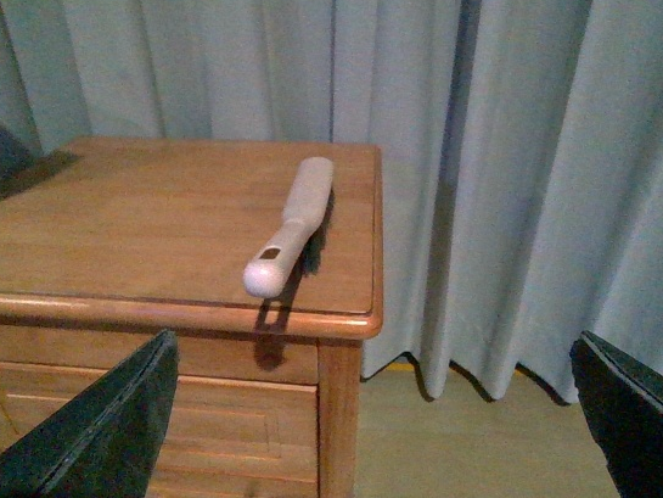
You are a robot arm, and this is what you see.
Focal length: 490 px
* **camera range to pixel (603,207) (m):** 0.79
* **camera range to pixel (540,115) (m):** 0.72
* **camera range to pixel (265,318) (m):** 0.41
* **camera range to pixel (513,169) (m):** 0.78
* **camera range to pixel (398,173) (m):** 0.82
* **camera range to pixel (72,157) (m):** 0.71
